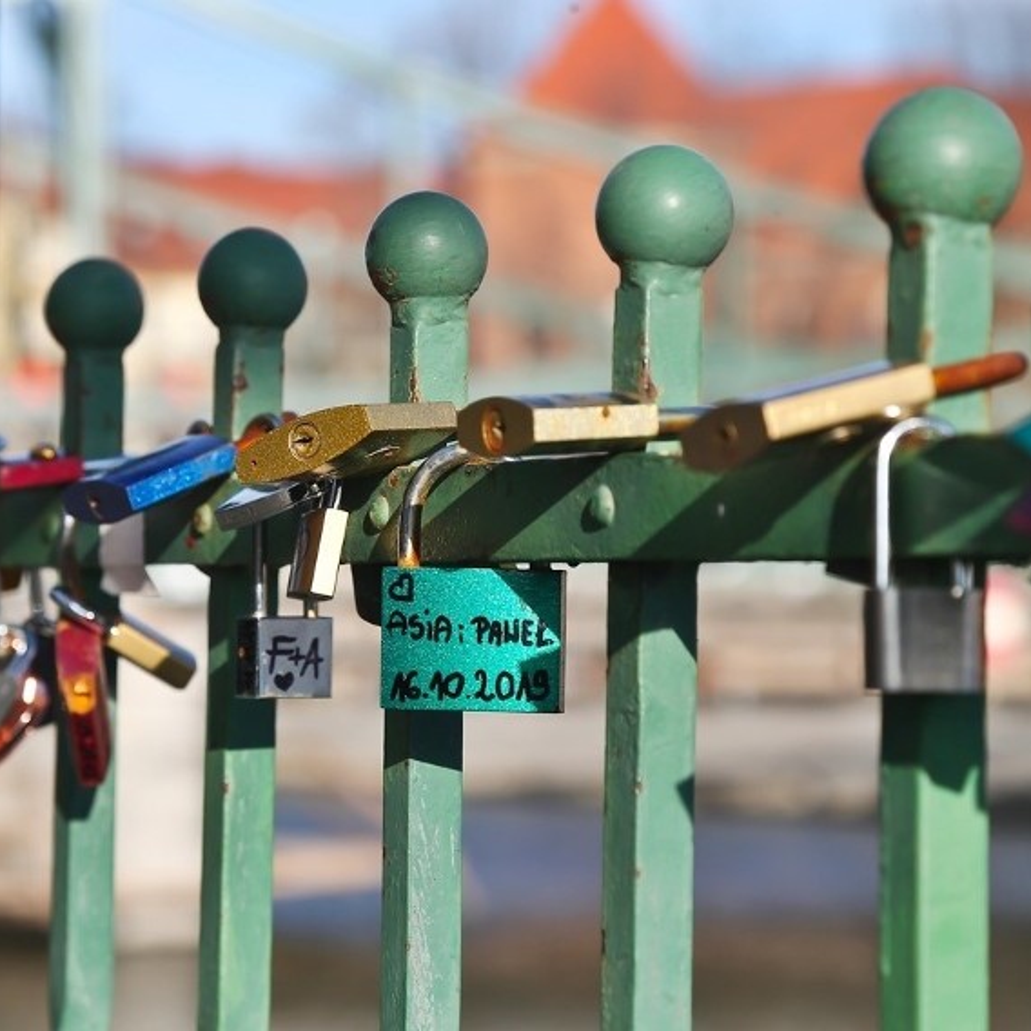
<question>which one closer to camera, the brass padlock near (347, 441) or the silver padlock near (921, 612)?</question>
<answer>The silver padlock.</answer>
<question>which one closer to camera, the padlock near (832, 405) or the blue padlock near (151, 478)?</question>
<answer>The padlock.</answer>
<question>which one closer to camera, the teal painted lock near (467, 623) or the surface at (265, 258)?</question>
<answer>The teal painted lock near (467, 623).</answer>
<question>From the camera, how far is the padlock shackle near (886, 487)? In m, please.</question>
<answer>0.712m.</answer>
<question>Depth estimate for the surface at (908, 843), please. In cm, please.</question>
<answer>72.2cm.</answer>
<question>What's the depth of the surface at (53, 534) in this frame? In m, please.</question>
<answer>0.995m.</answer>
